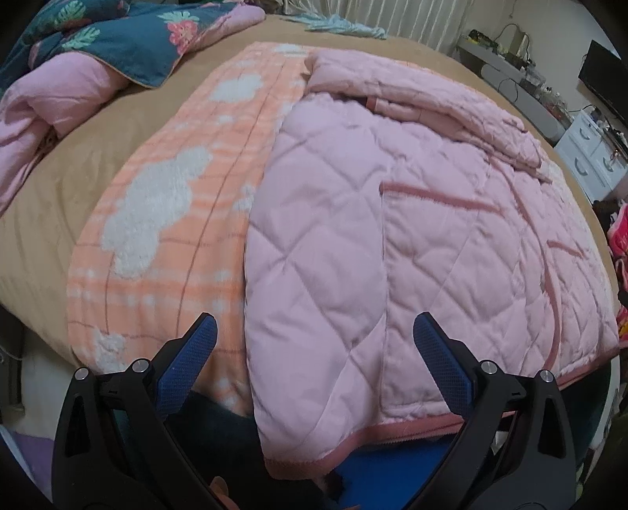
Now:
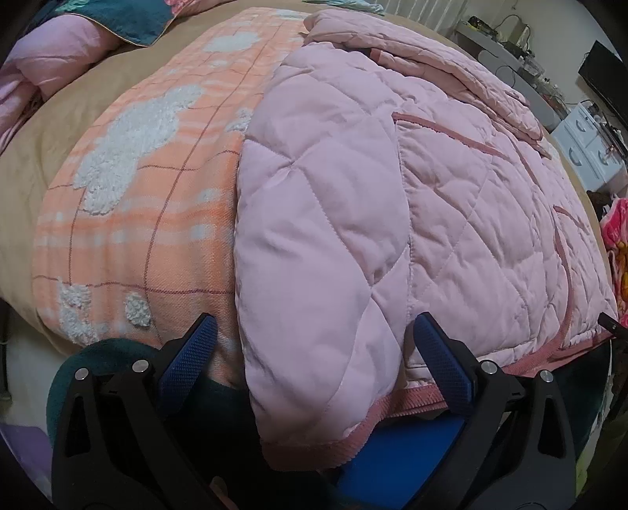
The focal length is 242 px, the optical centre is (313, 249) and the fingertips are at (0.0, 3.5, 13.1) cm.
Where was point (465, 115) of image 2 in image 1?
[457, 163]
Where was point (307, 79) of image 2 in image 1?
[302, 155]
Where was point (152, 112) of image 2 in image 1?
[166, 178]
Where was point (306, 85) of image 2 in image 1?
[301, 164]
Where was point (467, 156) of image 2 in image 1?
[449, 221]
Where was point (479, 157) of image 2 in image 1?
[462, 218]
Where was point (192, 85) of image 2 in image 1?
[201, 148]
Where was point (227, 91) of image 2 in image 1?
[233, 156]
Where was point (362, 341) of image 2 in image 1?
[337, 394]
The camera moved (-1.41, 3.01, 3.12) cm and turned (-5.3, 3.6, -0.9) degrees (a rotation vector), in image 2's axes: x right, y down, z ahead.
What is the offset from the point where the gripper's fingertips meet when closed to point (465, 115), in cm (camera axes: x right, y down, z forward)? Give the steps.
Match in image 1: (457, 163)
Lens distortion: too large to triangulate
Depth by eye ≈ 19.7 cm
Right of the camera ≈ 16.8 cm
Down from the camera ≈ -14.9 cm
From the fingertips = (right, down, depth) − fingertips = (16.8, -14.9, 19.7) − (0.0, 3.5, 13.1) = (16.8, -18.4, 6.6) cm
Between the fingers? no
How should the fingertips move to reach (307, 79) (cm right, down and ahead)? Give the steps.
Match in image 1: (302, 155)
Lens distortion: too large to triangulate
Depth by eye ≈ 14.1 cm
Right of the camera ≈ -0.5 cm
Down from the camera ≈ -12.1 cm
From the fingertips = (right, down, depth) − fingertips = (-0.5, -12.1, 14.1) − (0.0, 3.5, 13.1) = (-0.5, -15.6, 1.0) cm
Between the fingers? no
